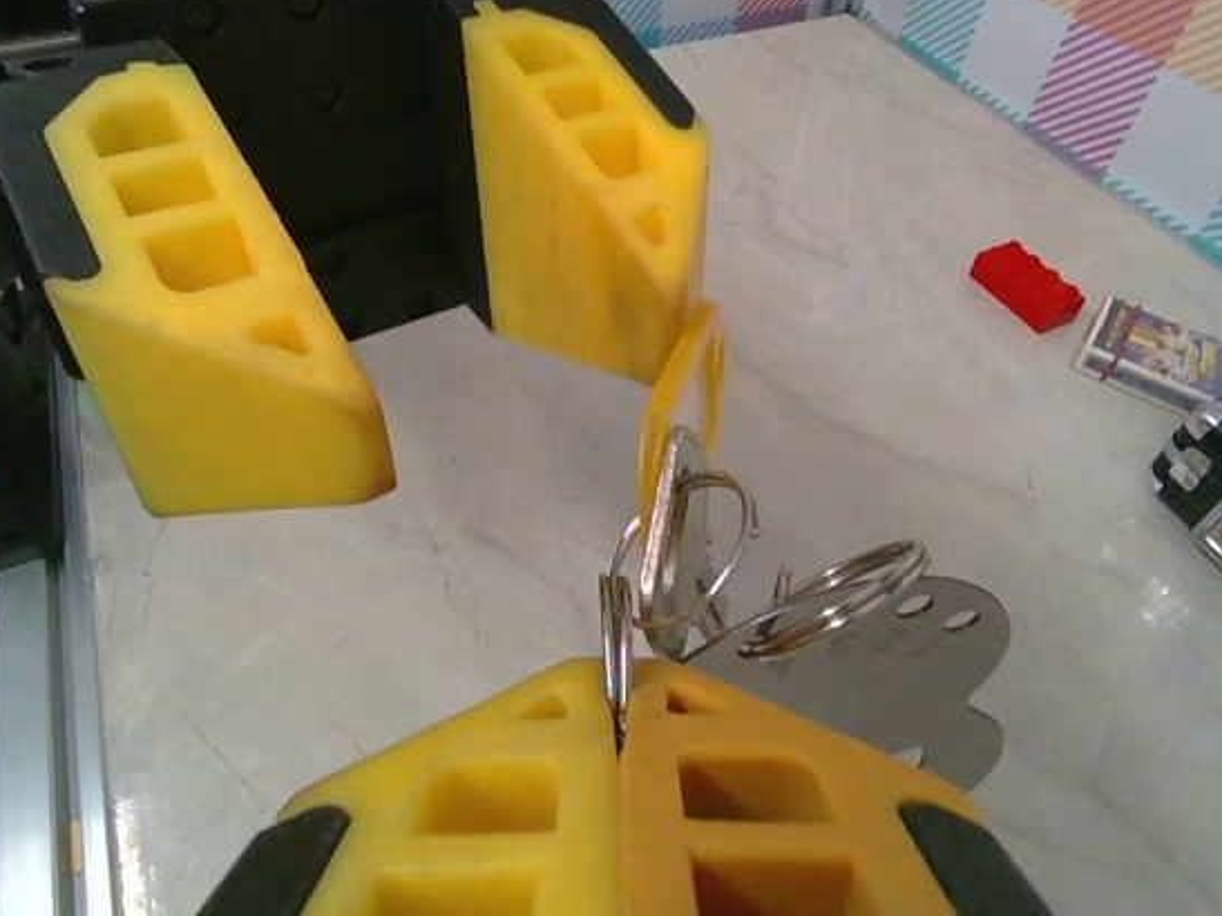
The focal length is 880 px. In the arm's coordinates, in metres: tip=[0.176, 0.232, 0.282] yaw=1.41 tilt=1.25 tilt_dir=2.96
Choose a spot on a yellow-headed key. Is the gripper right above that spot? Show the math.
Yellow-headed key: at (684, 369)
Spot straight below the gripper: below the picture
Error right in the picture ≈ 0.007 m
Error up in the picture ≈ 0.038 m
Picture right, in the arm's axes = (cos(yaw), sin(yaw)) = (cos(1.41), sin(1.41)) = (0.160, 0.987)
Picture up, in the arm's axes = (-sin(yaw), cos(yaw)) = (-0.987, 0.160)
Move = error right × picture right + error up × picture up = 0.007 × (0.160, 0.987) + 0.038 × (-0.987, 0.160) = (-0.036, 0.013) m
Goal = tip + move = (0.176, 0.232) + (-0.036, 0.013) = (0.140, 0.245) m
Distance to move = √((-0.036)² + 0.013²) = 0.038 m
Lined up (within 0.02 m)? 0.038 ≥ 0.02, so no
